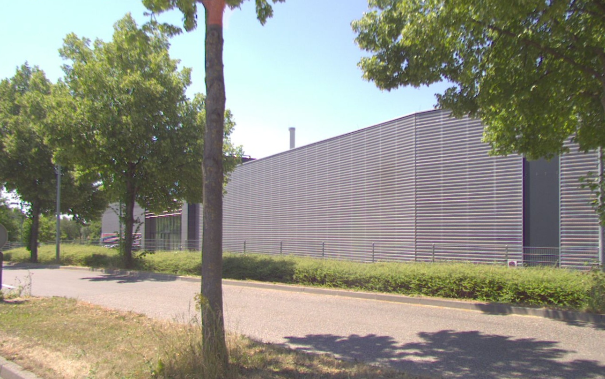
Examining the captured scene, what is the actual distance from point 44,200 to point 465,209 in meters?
20.6

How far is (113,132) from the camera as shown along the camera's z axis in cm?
1626

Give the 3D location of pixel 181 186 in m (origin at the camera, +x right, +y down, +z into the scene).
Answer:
(-4.99, -0.10, 19.59)

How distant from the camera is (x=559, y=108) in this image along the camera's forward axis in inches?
355

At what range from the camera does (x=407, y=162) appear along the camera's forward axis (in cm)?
2339

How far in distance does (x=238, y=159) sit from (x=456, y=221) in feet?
34.1

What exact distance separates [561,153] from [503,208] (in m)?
9.60

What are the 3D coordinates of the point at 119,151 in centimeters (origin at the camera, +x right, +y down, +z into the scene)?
(-689, -138, 1792)

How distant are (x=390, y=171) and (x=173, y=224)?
38.2 metres

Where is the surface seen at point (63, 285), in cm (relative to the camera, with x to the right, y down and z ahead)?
(-721, 283, 1410)

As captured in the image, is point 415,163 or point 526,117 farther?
point 415,163

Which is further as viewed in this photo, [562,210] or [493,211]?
[493,211]

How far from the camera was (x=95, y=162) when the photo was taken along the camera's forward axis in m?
18.9

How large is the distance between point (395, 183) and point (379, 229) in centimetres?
263

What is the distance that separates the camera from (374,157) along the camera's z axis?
25.6m

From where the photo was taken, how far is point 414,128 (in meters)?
23.1

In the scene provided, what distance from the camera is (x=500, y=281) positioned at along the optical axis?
12198 mm

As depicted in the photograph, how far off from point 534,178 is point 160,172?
14908 millimetres

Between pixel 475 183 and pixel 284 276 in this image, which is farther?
pixel 475 183

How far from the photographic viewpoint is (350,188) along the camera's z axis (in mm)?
27285

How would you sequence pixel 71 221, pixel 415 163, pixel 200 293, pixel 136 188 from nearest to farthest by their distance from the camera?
pixel 200 293 → pixel 136 188 → pixel 415 163 → pixel 71 221

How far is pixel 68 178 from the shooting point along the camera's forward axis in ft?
77.3

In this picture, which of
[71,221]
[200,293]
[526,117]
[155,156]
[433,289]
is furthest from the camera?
[71,221]
